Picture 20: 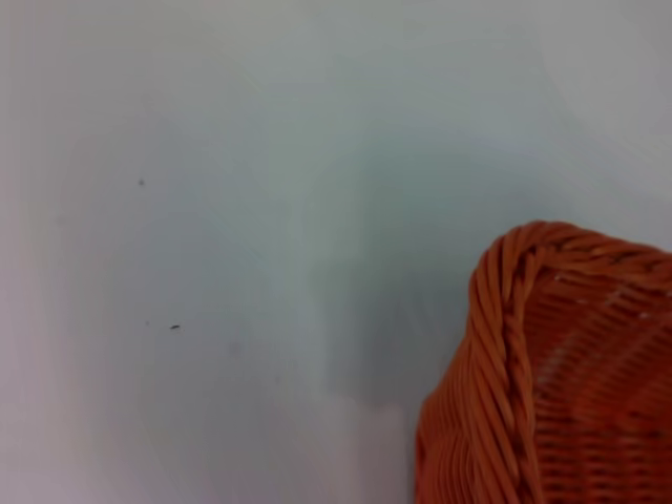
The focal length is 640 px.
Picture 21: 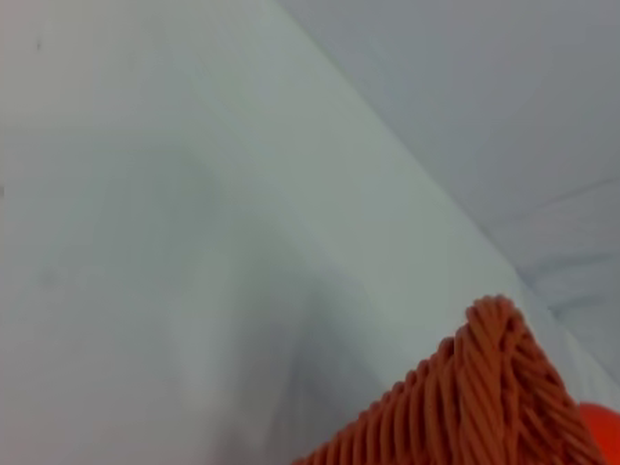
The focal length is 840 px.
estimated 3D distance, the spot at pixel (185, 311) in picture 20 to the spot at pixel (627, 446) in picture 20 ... 21.7 cm
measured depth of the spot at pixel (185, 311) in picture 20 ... 27.5 cm
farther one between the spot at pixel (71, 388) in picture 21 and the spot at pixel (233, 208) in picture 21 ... The spot at pixel (233, 208) in picture 21
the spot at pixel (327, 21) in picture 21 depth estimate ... 49.4 cm
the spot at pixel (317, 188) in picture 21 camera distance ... 43.4 cm
